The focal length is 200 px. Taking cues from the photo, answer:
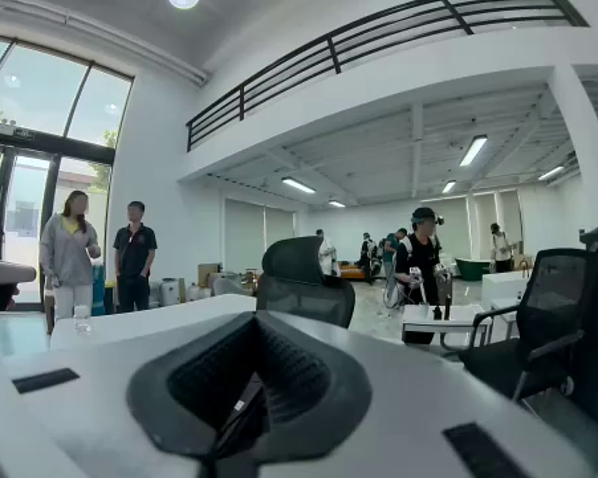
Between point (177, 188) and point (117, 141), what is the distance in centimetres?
138.9

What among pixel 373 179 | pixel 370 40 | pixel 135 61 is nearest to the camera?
pixel 370 40

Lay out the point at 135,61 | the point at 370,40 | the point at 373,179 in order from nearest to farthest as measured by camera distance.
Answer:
the point at 370,40
the point at 135,61
the point at 373,179

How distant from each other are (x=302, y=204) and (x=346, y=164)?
2.585m

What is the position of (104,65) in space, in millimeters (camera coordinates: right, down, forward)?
(-3393, -3081, 1703)

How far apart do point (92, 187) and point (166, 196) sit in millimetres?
1300

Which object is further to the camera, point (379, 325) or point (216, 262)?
point (216, 262)

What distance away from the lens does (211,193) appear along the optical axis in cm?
382.0

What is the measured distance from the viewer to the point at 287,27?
2.113 metres

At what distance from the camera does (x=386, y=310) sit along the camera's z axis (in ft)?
12.355

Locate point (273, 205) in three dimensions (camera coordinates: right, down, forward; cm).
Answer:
(-69.3, -92.0, 551.6)

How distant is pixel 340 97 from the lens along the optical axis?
1.642 metres

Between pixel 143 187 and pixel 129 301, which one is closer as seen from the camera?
pixel 129 301

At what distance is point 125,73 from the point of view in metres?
2.083

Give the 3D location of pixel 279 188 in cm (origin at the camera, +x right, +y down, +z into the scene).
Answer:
(-48.5, -127.0, 494.5)

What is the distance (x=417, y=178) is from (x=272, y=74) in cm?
368.0

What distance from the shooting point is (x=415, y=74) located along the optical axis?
130.6 centimetres

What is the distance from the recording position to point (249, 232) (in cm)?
492.4

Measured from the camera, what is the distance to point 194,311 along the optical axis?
3.485ft

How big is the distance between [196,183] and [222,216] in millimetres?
912

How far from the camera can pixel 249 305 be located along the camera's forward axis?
4.200 ft

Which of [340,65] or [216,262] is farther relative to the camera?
[216,262]

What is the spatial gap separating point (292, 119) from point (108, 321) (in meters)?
2.262
